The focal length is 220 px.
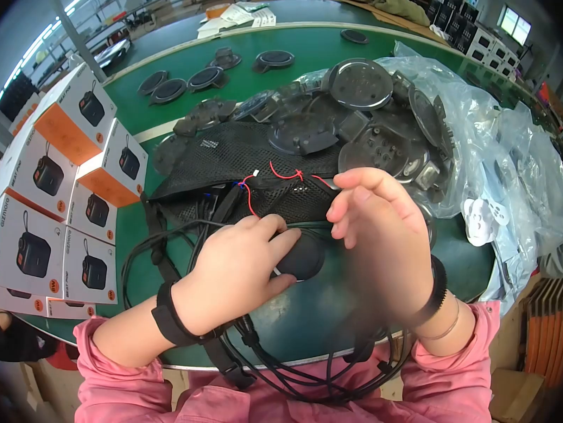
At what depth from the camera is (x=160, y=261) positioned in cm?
25.8

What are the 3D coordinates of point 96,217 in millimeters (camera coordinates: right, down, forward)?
(-286, 8, 244)

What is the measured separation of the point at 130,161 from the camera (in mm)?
279

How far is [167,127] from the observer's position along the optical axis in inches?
13.95

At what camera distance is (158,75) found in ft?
1.421

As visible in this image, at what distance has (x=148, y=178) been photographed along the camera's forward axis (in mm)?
320

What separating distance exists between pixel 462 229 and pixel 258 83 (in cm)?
56.6

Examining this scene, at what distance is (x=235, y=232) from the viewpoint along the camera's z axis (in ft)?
0.642

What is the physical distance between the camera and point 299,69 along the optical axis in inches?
20.35

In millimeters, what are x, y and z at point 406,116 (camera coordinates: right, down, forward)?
(190, -145, 266)

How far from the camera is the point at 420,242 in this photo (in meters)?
0.134

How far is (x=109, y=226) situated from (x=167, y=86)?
1.138 ft

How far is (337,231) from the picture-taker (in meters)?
0.178

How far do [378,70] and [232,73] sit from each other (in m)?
0.359

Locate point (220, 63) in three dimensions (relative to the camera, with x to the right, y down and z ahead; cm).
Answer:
(-15.4, -37.8, 44.3)

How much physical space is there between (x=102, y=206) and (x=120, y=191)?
42 millimetres

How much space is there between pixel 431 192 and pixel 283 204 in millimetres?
233

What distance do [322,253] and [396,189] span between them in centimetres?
13.5
